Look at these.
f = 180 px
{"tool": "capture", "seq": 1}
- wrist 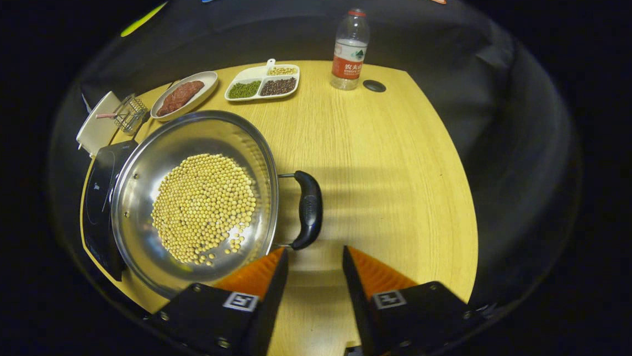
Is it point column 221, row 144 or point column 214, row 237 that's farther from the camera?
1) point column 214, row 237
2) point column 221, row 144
2) point column 221, row 144
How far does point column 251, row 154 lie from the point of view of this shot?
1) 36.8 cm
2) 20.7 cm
2) 20.7 cm
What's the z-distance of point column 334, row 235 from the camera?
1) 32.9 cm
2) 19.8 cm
2) 19.8 cm
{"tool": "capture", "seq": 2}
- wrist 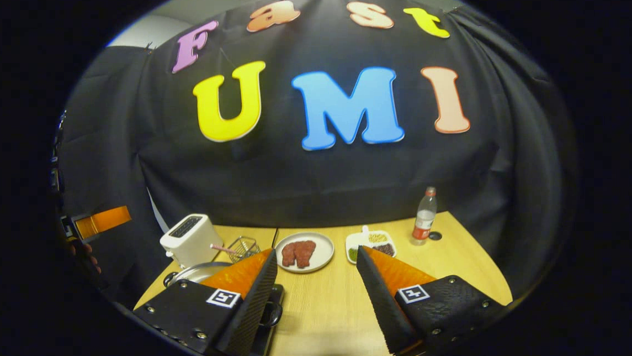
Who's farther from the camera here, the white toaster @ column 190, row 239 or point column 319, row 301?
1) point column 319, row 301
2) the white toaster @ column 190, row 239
2) the white toaster @ column 190, row 239
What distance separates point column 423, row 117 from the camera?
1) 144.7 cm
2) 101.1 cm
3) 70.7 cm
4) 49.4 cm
4) 49.4 cm
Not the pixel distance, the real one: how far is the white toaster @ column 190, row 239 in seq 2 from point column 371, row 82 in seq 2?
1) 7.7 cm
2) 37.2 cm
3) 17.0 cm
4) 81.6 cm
4) 81.6 cm
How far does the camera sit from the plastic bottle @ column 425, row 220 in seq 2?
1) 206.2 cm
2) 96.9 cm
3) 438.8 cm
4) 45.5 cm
4) 45.5 cm
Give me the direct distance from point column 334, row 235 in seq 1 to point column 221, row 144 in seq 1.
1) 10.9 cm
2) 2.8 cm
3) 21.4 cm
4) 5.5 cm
3) 21.4 cm
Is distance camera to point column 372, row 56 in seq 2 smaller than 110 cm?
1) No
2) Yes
2) Yes
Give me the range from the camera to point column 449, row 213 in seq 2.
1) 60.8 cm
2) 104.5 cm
1) 60.8 cm
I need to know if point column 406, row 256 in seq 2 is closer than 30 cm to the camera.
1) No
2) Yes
1) No
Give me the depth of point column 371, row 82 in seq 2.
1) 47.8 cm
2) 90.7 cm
1) 47.8 cm
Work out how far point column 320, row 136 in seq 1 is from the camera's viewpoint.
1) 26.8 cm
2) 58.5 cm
1) 26.8 cm
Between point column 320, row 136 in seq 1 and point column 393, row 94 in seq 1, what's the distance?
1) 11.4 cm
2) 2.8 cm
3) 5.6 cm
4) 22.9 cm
4) 22.9 cm
